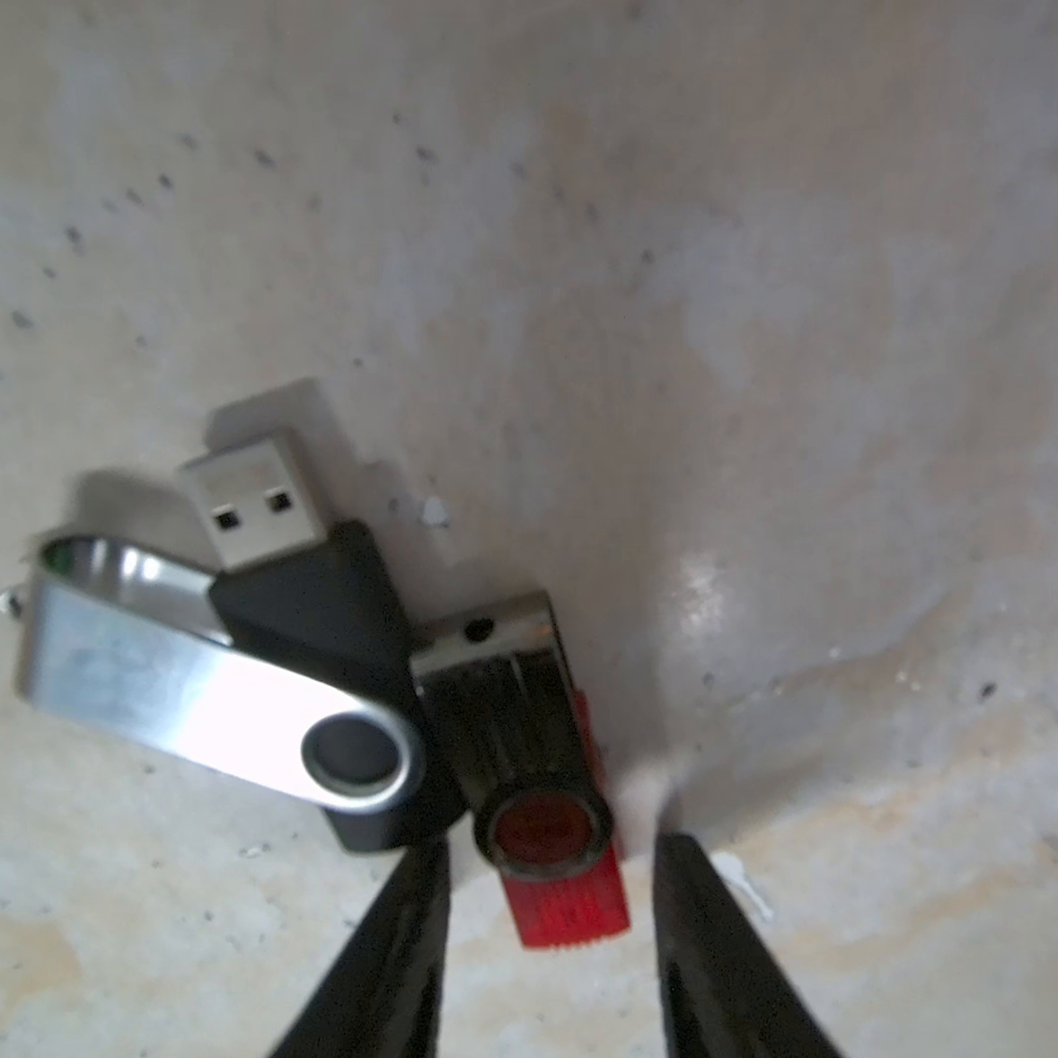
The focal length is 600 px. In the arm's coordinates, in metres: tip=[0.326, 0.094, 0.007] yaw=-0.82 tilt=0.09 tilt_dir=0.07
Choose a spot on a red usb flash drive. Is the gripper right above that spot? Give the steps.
Red usb flash drive: pixel (517, 727)
Going straight down, the gripper lands at: (526, 873)
Offset right in the image ~ -0.002 m
Offset up in the image ~ 0.035 m
Image right, in the arm's axes = (cos(yaw), sin(yaw)) = (cos(-0.82), sin(-0.82)) = (0.682, -0.731)
Image up, in the arm's axes = (-sin(yaw), cos(yaw)) = (0.731, 0.682)
Move = offset right * image right + offset up * image up = -0.002 * (0.682, -0.731) + 0.035 * (0.731, 0.682) = (0.024, 0.025) m
New position = tip + move = (0.326, 0.094) + (0.024, 0.025) = (0.350, 0.119) m
Distance to move = sqrt(0.024**2 + 0.025**2) = 0.035 m
Lined up (within 0.02 m)? 0.035 >= 0.02, so no
